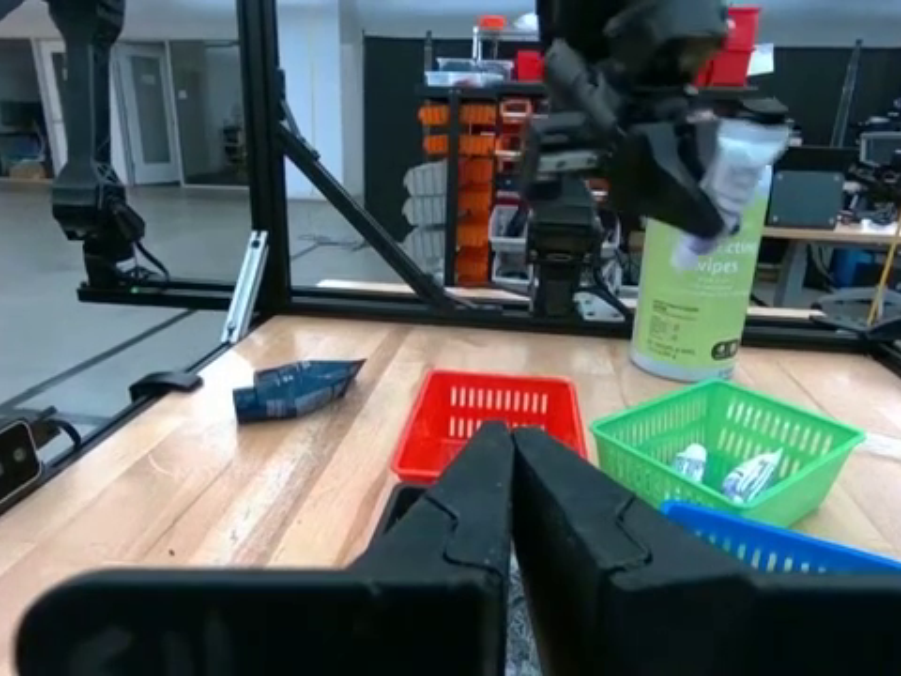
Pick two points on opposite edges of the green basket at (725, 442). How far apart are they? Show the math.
Physical size: about 16.7 cm
Edge pixels: (590, 427), (842, 468)
Size in the image = sqrt((842 - 590)^2 + (468 - 427)^2) = 255 px
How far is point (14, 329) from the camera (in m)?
3.254
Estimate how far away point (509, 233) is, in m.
2.824
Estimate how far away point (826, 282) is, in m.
3.535
